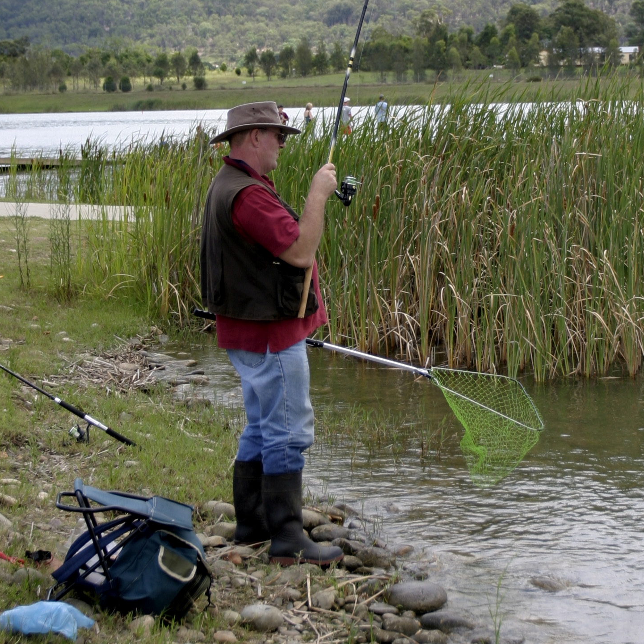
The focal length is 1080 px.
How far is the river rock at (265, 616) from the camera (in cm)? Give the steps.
Edges: (241, 611), (285, 624)
Actual span ≈ 16.8 cm
Span in pixels = √((285 - 241)² + (624 - 611)²) = 46 px
Distance from the camera = focal length · actual span / span in pixels = 1080 · 16.8 / 46 = 394.4 cm
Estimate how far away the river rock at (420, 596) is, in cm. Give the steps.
Edges: (387, 598), (447, 594)
Actual span ≈ 24.7 cm
Span in pixels = √((447 - 387)² + (598 - 594)²) = 60 px
Distance from the camera = focal length · actual span / span in pixels = 1080 · 24.7 / 60 = 444.6 cm
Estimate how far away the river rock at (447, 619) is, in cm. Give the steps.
Edges: (420, 617), (475, 625)
Actual span ≈ 22.4 cm
Span in pixels = √((475 - 420)² + (625 - 617)²) = 56 px
Distance from the camera = focal length · actual span / span in pixels = 1080 · 22.4 / 56 = 432.0 cm
